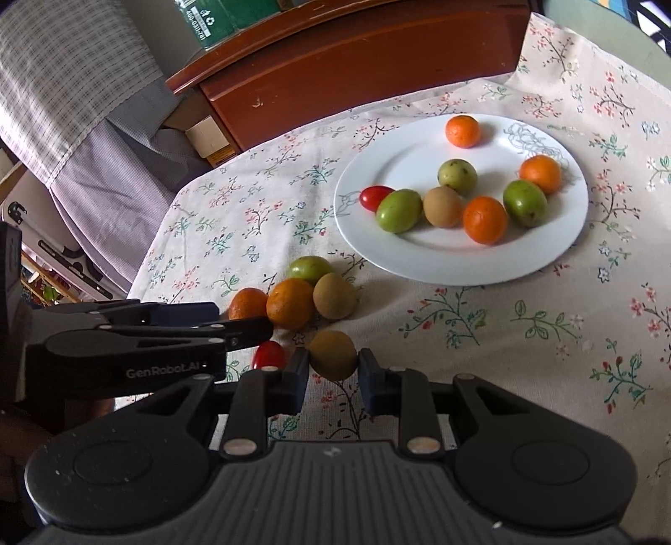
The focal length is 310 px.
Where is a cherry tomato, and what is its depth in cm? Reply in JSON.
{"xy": [371, 195], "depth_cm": 22.5}
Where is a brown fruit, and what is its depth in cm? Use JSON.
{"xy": [331, 351], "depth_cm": 14.1}
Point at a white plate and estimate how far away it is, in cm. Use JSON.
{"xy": [406, 157], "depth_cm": 26.9}
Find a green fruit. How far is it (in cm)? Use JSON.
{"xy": [399, 211], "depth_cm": 20.3}
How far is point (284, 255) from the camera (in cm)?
26.0
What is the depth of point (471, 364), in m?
0.15
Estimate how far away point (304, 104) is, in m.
0.35
